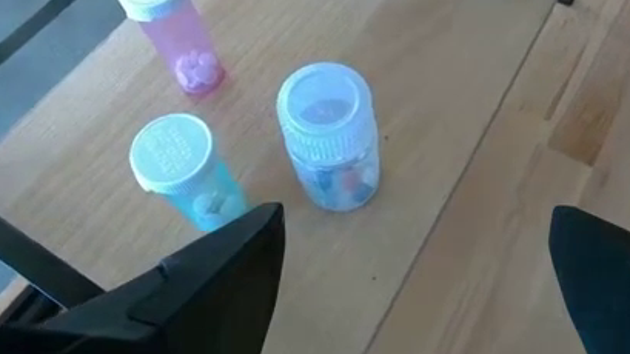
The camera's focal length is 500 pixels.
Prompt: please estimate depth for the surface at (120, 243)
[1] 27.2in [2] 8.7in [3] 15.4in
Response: 2

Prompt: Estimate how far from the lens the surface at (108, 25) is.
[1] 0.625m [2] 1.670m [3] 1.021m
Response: 2

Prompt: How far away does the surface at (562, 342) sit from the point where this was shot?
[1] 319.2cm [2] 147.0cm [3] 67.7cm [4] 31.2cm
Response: 4

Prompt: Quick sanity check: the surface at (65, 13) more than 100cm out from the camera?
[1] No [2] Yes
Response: 2

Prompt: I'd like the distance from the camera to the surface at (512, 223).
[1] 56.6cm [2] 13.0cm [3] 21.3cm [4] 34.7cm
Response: 4

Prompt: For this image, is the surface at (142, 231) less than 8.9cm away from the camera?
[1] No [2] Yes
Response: 1

